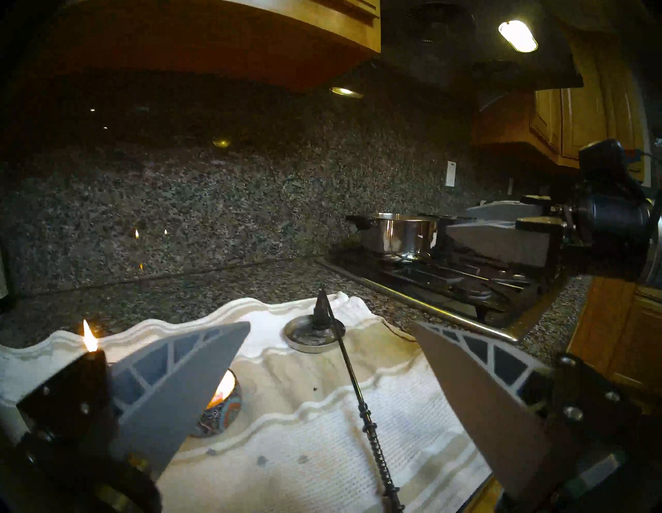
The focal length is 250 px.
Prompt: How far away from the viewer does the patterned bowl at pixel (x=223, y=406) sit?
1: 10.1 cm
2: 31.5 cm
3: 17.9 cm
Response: 3: 17.9 cm

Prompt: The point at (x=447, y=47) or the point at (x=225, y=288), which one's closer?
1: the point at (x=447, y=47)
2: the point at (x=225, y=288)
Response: 2: the point at (x=225, y=288)

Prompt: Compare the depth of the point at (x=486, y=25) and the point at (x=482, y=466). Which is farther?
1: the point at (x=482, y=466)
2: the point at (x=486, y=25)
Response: 2: the point at (x=486, y=25)

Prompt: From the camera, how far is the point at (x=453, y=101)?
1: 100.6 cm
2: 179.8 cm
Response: 1: 100.6 cm

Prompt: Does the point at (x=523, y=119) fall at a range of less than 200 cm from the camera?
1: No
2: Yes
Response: 2: Yes

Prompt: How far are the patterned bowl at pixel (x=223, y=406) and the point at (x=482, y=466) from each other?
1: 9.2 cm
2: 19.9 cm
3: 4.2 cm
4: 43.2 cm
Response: 2: 19.9 cm

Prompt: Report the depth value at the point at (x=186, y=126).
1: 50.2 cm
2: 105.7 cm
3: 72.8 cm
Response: 1: 50.2 cm

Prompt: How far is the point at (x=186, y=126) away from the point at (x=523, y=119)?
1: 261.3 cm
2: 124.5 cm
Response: 2: 124.5 cm

